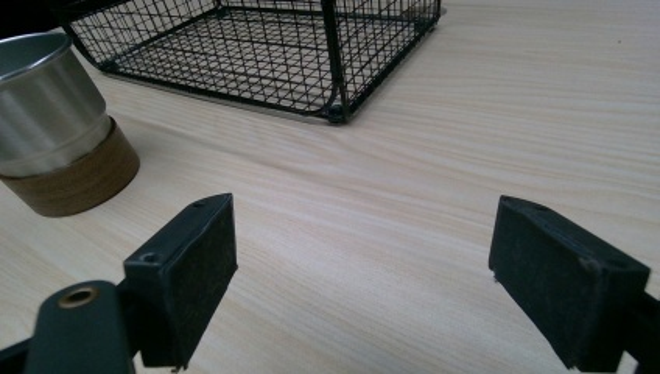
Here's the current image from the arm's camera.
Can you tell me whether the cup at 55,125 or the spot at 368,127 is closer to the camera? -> The cup at 55,125.
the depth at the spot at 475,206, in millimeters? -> Around 176 millimeters.
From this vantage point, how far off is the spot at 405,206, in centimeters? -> Around 18.2 centimeters.
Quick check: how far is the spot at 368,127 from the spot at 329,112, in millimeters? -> Around 30 millimeters.
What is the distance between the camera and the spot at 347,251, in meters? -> Around 0.165 meters.
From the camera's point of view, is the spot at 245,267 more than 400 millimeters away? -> No.
